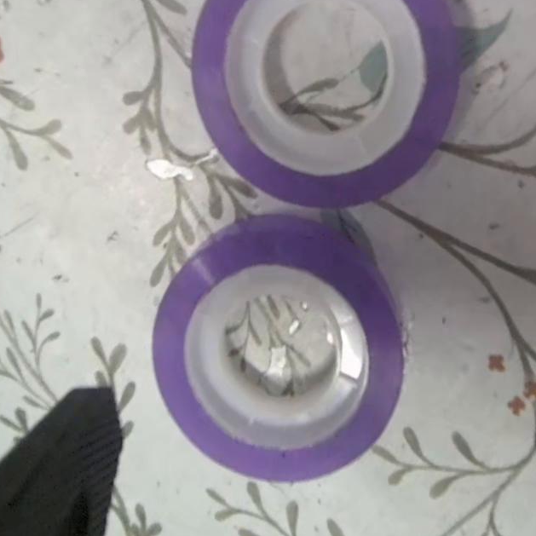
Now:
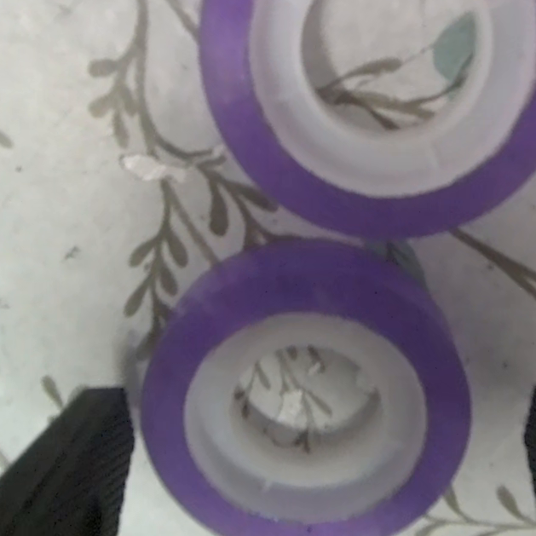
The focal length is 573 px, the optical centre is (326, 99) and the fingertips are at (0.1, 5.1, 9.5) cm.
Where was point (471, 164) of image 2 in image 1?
[387, 147]
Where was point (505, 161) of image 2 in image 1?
[412, 144]
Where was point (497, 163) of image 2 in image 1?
[405, 145]
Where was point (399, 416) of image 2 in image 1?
[352, 358]
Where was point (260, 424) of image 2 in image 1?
[255, 376]
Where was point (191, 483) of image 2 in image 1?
[191, 412]
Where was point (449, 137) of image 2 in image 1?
[371, 129]
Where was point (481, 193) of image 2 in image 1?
[398, 169]
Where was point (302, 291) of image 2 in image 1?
[266, 247]
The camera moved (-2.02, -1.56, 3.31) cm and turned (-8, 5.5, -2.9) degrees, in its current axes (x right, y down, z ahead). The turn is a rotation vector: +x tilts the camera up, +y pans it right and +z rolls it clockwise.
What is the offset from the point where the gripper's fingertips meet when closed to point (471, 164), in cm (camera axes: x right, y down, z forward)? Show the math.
Same point in image 1: (387, 147)
Lens distortion: small
With the camera's turn undone = (387, 147) rotated by (8, -5.5, 2.9) degrees = (331, 68)
Parallax in x = 331 - 471 = -140 px
Pixels from centre = 331 - 326 = 5 px
Depth = (focal length × move right - pixels from centre × move ahead) / parallax = (573 × (-2.02) - 5 × 3.31) / (-140) = (-1157.46 - 16.55) / (-140) = -1174.01 / (-140) = 8.4 cm
Right of the camera = (x - centre x) × depth / focal length = (471 - 326) × 8.4 / 573 = 2.1 cm
Down from the camera = (y - centre y) × depth / focal length = (164 - 99) × 8.4 / 573 = 1.0 cm
From the fingertips = (right, down, depth) - fingertips = (2.1, 1.0, 8.4) - (0.1, 5.1, 9.5) = (2.0, -4.1, -1.1) cm
Would closing now pinch that exact spot? no
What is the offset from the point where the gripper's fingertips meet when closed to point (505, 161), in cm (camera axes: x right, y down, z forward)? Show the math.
Same point in image 1: (412, 144)
Lens distortion: small
With the camera's turn undone = (412, 144) rotated by (8, -5.5, 2.9) degrees = (356, 67)
Parallax in x = 356 - 505 = -149 px
Pixels from centre = 356 - 326 = 30 px
Depth = (focal length × move right - pixels from centre × move ahead) / parallax = (573 × (-2.02) - 30 × 3.31) / (-149) = (-1157.46 - 99.3) / (-149) = -1256.76 / (-149) = 8.4 cm
Right of the camera = (x - centre x) × depth / focal length = (505 - 326) × 8.4 / 573 = 2.6 cm
Down from the camera = (y - centre y) × depth / focal length = (161 - 99) × 8.4 / 573 = 0.9 cm
From the fingertips = (right, down, depth) - fingertips = (2.6, 0.9, 8.4) - (0.1, 5.1, 9.5) = (2.5, -4.2, -1.1) cm
Would closing now pinch that exact spot? no
